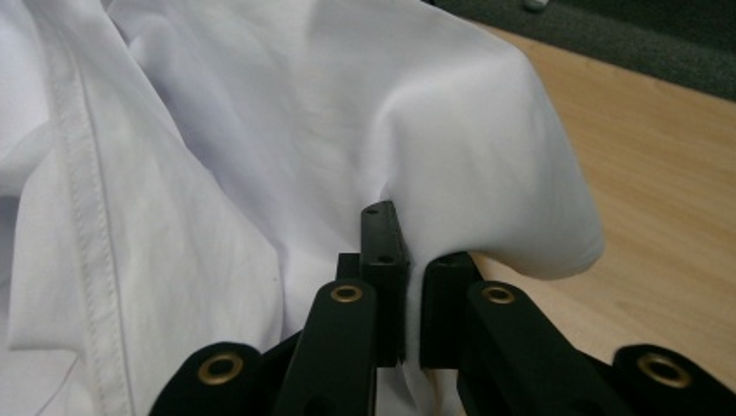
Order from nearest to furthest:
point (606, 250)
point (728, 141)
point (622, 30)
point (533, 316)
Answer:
point (533, 316) → point (606, 250) → point (728, 141) → point (622, 30)

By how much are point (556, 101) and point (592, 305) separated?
143mm

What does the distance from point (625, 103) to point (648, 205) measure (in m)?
0.081

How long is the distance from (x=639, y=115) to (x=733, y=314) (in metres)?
0.132

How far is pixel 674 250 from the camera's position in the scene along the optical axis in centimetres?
20.8

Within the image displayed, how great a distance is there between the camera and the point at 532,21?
121.6 centimetres

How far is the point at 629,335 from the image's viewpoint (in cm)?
18.9

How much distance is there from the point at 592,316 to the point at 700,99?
0.595ft

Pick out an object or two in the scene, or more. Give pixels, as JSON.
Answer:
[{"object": "shirt", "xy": [348, 103]}]

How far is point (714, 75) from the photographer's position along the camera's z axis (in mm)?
1066

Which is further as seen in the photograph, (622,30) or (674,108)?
(622,30)

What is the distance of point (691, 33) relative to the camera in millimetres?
1152

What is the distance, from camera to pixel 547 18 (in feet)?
3.999

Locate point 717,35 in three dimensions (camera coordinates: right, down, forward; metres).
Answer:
(1.066, -0.525, 1.144)

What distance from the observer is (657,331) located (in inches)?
7.42

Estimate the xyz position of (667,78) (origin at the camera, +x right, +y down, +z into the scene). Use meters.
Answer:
(0.858, -0.369, 1.070)

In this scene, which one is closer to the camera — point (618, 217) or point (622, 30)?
point (618, 217)

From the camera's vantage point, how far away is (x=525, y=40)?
11.50 inches
